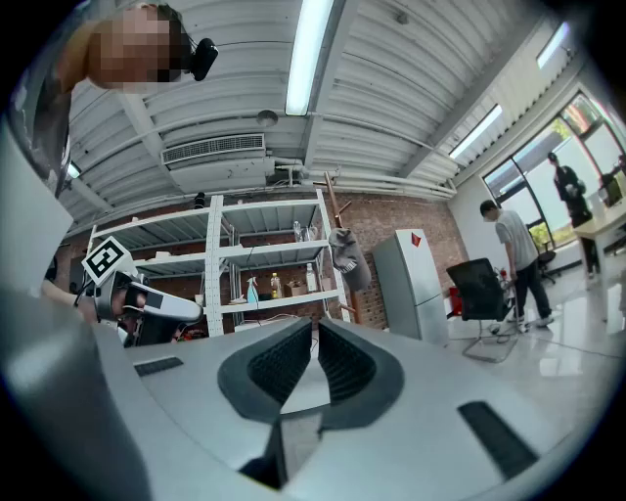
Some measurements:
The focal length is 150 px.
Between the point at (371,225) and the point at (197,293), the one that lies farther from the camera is the point at (371,225).
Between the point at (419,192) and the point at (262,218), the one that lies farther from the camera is the point at (419,192).
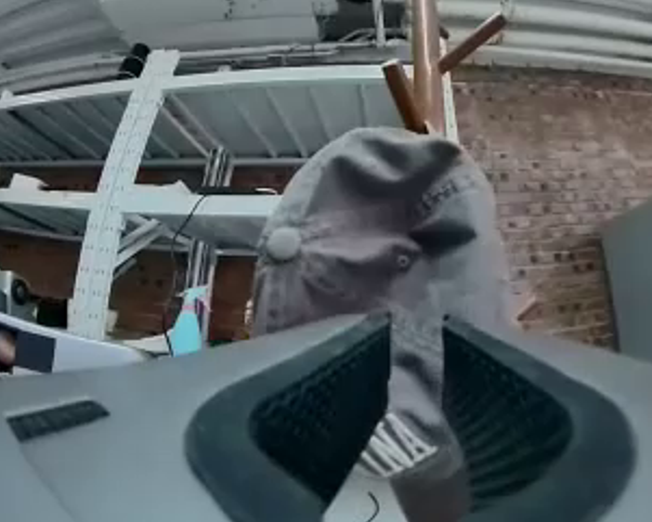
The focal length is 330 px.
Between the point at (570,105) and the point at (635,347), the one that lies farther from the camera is the point at (570,105).
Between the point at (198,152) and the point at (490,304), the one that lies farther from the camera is the point at (198,152).
